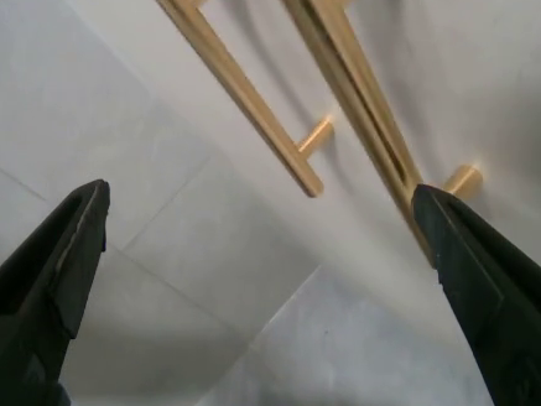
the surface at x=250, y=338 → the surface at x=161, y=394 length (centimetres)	21.2
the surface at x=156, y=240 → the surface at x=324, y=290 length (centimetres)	37.3
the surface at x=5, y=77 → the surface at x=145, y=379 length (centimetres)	58.5
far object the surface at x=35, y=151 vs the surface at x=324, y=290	surface at x=324, y=290
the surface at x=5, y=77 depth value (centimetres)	46.0
